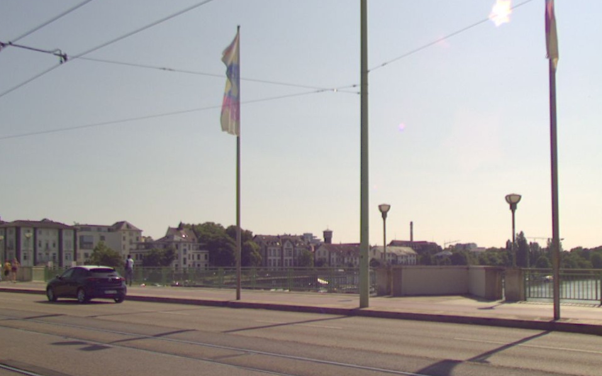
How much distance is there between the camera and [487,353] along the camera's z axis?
1002cm

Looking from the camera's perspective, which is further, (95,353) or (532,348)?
(532,348)

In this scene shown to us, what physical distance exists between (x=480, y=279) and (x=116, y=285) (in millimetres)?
13397

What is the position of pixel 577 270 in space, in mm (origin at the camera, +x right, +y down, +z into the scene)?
(8519, 2431, 18702)

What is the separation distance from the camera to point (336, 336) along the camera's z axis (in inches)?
493

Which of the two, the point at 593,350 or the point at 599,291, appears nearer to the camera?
the point at 593,350

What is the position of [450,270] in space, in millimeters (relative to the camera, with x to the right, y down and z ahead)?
(5655, 3010, 23286)

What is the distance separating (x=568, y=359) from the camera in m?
9.17

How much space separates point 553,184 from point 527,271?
5.94m

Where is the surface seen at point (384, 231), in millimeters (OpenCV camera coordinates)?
(3252, 1629, 24108)

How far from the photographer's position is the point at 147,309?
21.3m

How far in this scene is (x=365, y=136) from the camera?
19.2 meters

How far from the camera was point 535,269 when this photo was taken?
64.5 ft

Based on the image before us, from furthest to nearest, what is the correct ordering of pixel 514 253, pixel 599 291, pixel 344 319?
pixel 514 253
pixel 599 291
pixel 344 319

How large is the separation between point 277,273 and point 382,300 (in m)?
7.57

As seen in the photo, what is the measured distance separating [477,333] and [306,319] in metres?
5.25

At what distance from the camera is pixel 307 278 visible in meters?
27.0

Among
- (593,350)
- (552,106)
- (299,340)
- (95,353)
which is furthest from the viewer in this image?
(552,106)

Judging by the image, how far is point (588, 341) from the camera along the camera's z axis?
37.9 ft

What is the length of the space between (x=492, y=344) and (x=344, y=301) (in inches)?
423

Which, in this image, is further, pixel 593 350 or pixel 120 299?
pixel 120 299

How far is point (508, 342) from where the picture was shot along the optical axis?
1145 cm

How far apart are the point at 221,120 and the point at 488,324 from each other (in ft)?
39.2
